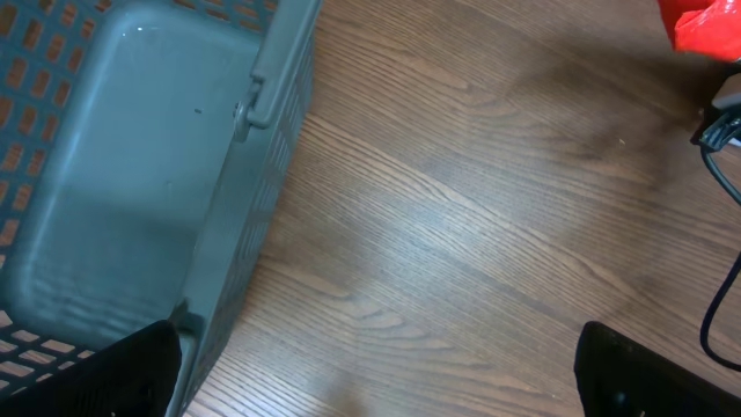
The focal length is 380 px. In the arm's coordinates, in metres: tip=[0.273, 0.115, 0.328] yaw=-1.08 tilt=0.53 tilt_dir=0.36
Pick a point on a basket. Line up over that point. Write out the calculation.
Basket: pixel (155, 87)
Where the gripper would land: (348, 258)
Gap right in the image ≈ -0.217 m
Gap up in the image ≈ 0.186 m
Image right, in the arm's axes = (cos(yaw), sin(yaw)) = (cos(-1.08), sin(-1.08)) = (0.471, -0.882)
Image up, in the arm's axes = (-sin(yaw), cos(yaw)) = (0.882, 0.471)
Move = gap right · image right + gap up · image up = -0.217 · (0.471, -0.882) + 0.186 · (0.882, 0.471) = (0.062, 0.279) m
Goal = tip + move = (0.273, 0.115) + (0.062, 0.279) = (0.335, 0.394) m
Distance to move = √(0.062² + 0.279²) = 0.286 m
Already lined up (within 0.02 m)? 0.286 ≥ 0.02, so no
